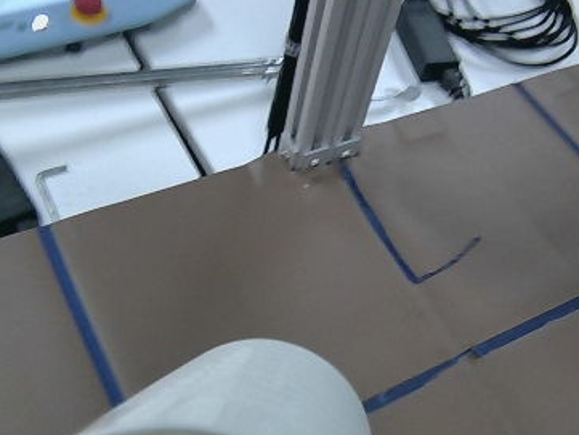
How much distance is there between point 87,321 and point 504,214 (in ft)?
1.198

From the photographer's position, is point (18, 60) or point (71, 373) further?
point (18, 60)

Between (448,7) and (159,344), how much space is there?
618mm

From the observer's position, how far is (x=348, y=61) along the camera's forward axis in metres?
0.562

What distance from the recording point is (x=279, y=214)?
0.619 metres

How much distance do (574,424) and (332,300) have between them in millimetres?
205

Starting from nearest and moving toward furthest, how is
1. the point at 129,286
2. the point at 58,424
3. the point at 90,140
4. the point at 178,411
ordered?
the point at 178,411, the point at 58,424, the point at 129,286, the point at 90,140

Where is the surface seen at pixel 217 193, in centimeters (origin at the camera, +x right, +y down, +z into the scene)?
(-5.9, -1.9, 62.2)

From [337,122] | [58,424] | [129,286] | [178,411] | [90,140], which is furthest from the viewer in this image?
[90,140]

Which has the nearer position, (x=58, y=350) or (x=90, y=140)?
(x=58, y=350)

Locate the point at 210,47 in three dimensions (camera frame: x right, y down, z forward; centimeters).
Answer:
(-8.6, -18.7, 84.8)

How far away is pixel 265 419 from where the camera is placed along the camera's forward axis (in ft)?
0.447

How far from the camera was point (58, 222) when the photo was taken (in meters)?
0.582

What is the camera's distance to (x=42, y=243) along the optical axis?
0.570m

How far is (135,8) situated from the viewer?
81.5cm

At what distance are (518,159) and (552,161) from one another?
0.035 meters

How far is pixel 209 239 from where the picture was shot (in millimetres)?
593

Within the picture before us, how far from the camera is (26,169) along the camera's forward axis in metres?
0.703

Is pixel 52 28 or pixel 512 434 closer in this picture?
pixel 512 434

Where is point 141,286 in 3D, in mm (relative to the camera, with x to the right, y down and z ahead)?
(-109, 52, 559)

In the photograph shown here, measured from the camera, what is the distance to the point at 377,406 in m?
0.523

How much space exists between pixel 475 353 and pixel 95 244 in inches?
11.93

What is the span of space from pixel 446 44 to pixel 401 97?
0.295ft
